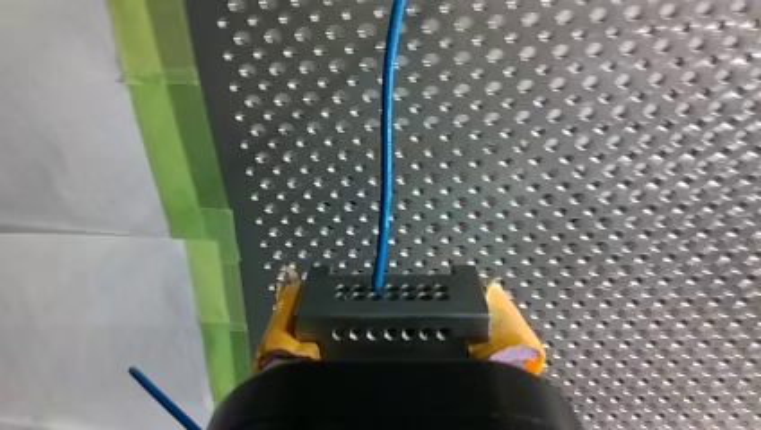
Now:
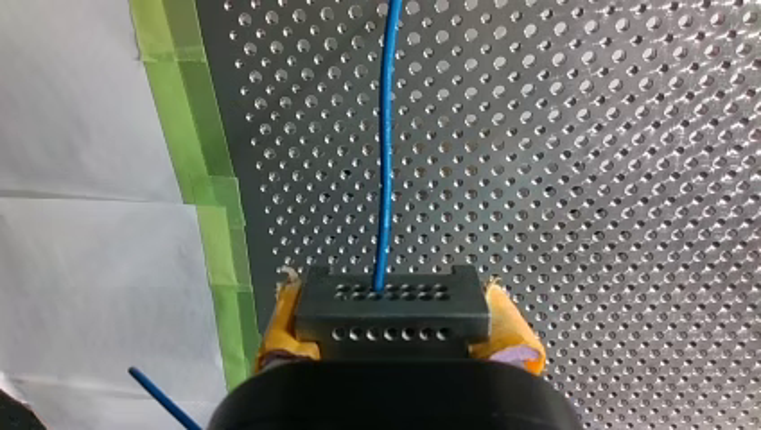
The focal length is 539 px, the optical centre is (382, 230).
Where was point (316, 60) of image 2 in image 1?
[321, 83]
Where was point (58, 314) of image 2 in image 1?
[32, 354]
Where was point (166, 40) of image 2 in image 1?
[152, 60]
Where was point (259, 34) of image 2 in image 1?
[257, 55]
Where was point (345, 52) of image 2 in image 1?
[353, 75]
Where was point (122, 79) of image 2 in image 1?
[103, 103]
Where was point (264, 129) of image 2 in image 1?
[262, 158]
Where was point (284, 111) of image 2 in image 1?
[284, 139]
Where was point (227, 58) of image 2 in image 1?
[221, 80]
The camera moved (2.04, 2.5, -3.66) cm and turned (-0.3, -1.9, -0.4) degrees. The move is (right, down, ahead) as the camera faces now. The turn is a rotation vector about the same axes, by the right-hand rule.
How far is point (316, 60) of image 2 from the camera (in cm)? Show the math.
Same point in image 1: (321, 83)
Lens distortion: small
Corrected for the turn = (321, 83) rotated by (0.3, 1.9, 0.4) degrees = (340, 80)
Parallax in x = 340 - 316 = 24 px
Pixels from centre = 340 - 382 = -42 px
Depth = (focal length * move right - pixels from centre * move ahead) / parallax = (539 * 2.04 - (-42) * (-3.66)) / 24 = (1099.56 - 153.72) / 24 = 945.84 / 24 = 39.4 cm
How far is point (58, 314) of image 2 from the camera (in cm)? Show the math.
Same point in image 1: (32, 354)
Lens distortion: small
Corrected for the turn = (32, 354) rotated by (0.3, 1.9, 0.4) degrees = (56, 346)
Parallax in y = 346 - 314 = 32 px
Pixels from centre = 346 - 230 = 116 px
Depth = (focal length * move down - pixels from centre * move ahead) / parallax = (539 * 2.5 - 116 * (-3.66)) / 32 = (1347.5 - (-424.56)) / 32 = 1772.06 / 32 = 55.4 cm
